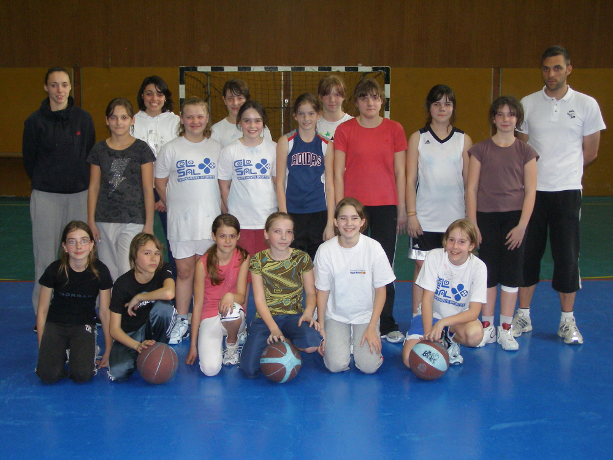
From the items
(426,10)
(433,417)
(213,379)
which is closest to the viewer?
(433,417)

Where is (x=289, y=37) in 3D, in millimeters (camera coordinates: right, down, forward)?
(-391, -4471, 12109)

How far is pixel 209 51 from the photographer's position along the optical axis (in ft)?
39.6

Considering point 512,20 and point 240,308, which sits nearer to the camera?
point 240,308

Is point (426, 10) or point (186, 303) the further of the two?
point (426, 10)

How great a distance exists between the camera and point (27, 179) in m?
12.2

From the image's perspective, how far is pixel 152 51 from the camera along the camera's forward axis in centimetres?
1202

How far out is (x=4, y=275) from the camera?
19.3 ft

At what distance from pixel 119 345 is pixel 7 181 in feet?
35.5

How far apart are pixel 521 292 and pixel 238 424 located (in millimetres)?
2649

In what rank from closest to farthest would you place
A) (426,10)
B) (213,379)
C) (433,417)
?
(433,417) < (213,379) < (426,10)

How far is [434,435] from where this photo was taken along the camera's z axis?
2.65m

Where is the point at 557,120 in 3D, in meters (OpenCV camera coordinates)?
(1.94, -0.84, 4.03)

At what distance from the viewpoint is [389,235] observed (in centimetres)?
405

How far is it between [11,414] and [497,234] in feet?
11.2

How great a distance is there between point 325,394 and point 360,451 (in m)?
0.65

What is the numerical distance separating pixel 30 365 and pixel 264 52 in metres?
10.0

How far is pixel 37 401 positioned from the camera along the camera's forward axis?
304cm

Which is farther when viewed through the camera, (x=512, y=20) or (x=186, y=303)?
(x=512, y=20)

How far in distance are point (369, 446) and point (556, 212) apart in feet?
8.23

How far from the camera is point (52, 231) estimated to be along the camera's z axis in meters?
4.24

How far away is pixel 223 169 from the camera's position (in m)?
4.08

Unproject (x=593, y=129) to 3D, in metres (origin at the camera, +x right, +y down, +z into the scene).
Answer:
(2.19, -0.77, 3.99)
